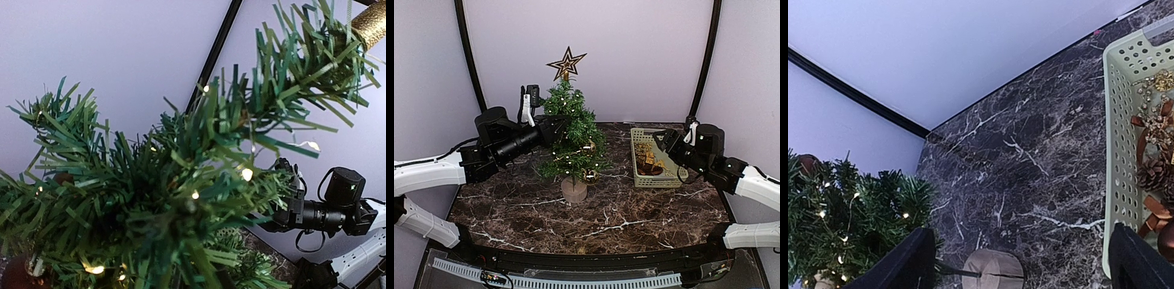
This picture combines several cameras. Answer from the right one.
Please find the distance between the basket near (1117, 154) and the gripper's fingertips. Answer in mm. Leave out the unit.
218
